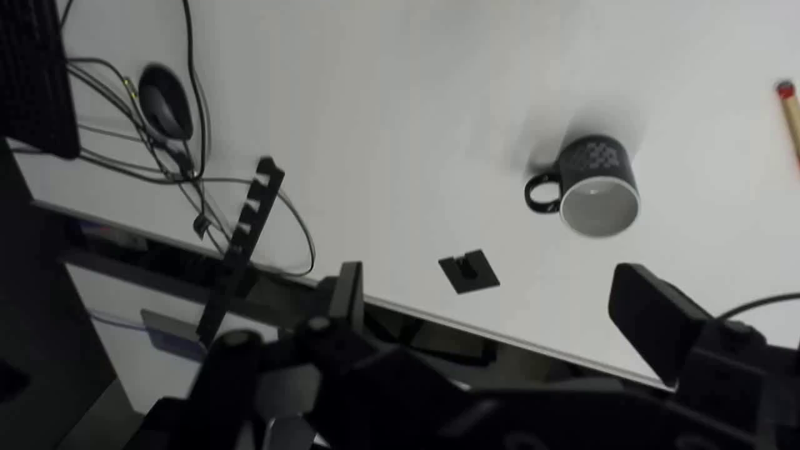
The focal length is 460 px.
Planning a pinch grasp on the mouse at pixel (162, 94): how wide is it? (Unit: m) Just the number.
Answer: 0.068
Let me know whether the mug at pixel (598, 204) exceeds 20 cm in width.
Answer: nope
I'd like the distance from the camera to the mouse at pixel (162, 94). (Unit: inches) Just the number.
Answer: 26.8
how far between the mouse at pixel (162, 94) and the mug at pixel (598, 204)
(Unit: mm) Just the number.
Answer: 630
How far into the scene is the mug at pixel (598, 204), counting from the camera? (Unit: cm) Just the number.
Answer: 56.7
